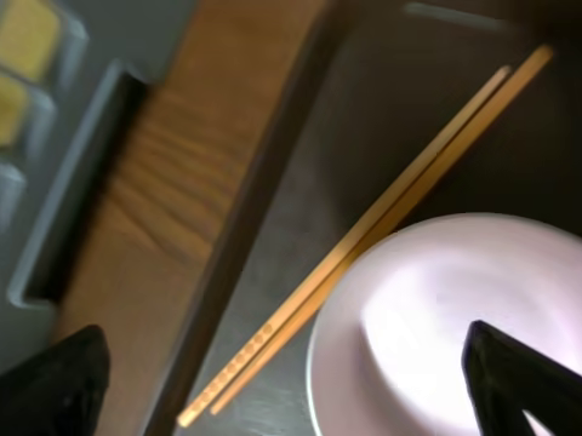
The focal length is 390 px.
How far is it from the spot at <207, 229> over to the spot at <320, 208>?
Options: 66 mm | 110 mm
66 mm
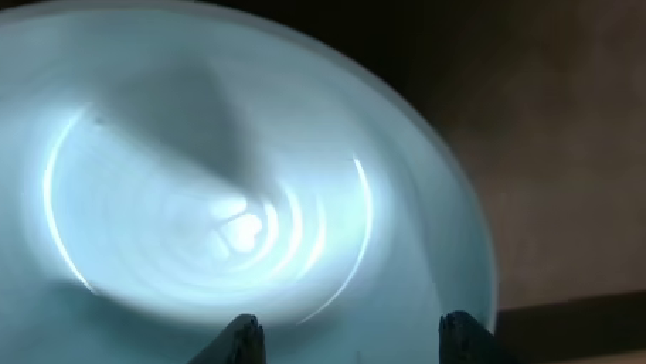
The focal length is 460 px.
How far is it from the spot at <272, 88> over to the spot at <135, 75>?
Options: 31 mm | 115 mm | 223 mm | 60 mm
31 mm
